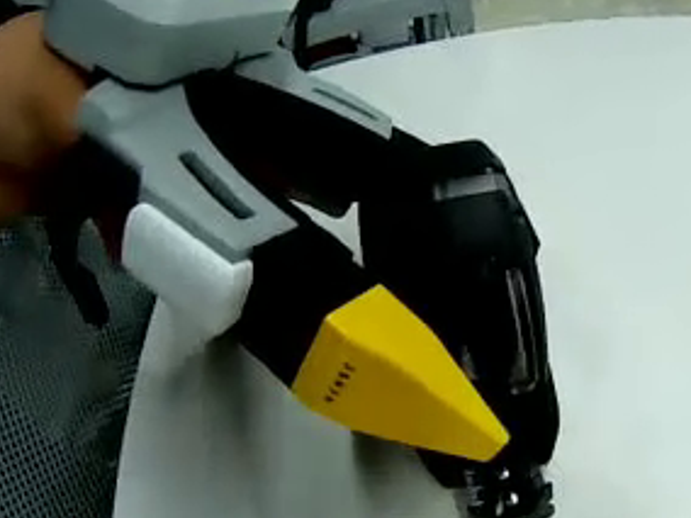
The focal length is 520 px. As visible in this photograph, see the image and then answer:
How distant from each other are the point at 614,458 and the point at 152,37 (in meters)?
0.178

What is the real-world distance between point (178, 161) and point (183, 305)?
0.108ft

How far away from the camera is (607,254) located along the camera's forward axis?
0.674 ft

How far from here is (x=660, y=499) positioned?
0.122 metres

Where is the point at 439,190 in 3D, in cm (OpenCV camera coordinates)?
(2.3, -1.7, 12.8)

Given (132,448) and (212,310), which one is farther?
(132,448)

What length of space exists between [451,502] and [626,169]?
8.02 inches

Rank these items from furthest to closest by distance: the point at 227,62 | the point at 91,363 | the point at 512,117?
the point at 512,117 → the point at 91,363 → the point at 227,62

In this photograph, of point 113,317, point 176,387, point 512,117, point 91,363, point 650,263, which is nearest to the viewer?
point 650,263

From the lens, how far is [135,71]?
119 millimetres

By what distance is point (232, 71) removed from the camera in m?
0.161

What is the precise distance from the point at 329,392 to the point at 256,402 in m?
0.104

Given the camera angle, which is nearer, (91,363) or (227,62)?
(227,62)

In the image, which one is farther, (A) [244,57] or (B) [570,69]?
(B) [570,69]

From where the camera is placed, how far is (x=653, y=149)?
257mm

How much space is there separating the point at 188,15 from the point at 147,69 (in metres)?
0.017

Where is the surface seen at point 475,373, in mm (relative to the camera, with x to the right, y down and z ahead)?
(31, 28, 121)

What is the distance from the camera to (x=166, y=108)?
12.8 centimetres

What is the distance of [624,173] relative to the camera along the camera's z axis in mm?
246

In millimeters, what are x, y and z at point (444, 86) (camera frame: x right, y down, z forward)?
(71, -137, 390)

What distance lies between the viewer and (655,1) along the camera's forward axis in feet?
9.049

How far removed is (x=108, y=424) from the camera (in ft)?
0.773

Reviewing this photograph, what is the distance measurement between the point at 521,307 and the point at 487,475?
0.178ft
